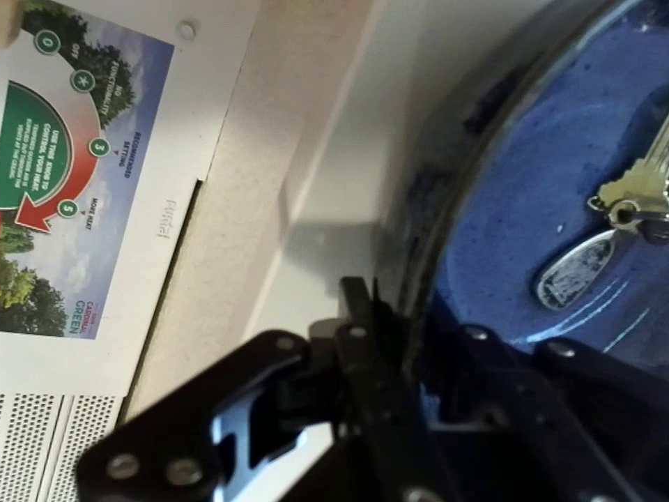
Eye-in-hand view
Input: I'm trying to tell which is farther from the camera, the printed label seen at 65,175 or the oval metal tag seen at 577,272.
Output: The printed label
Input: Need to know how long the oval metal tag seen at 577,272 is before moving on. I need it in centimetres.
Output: Around 3.5 cm
